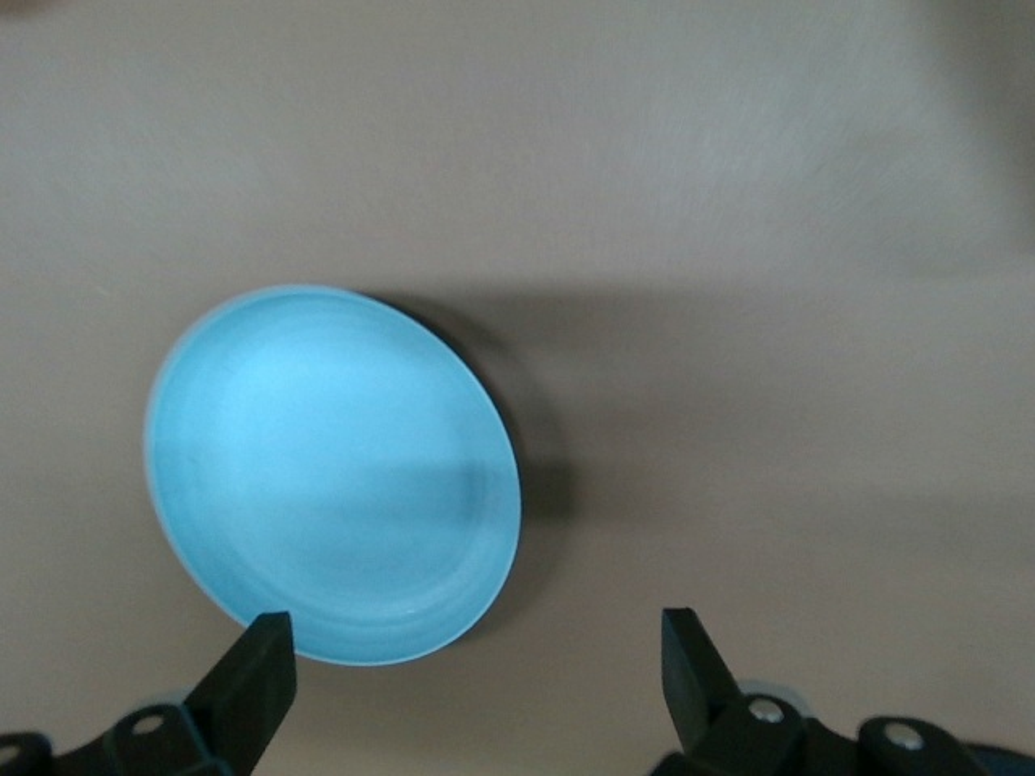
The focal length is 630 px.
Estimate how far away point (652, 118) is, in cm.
26.4
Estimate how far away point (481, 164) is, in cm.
28.2
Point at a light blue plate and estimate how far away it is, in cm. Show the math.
Location: (329, 453)
Endpoints: (157, 381), (510, 567)
Apparent size = √((510 − 157)² + (567 − 381)²) = 399 px
Physical size ≈ 20.5 cm
Distance from the camera = focal length × physical size / apparent size = 630 × 20.5 / 399 = 32.4 cm
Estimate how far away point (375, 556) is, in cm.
34.0
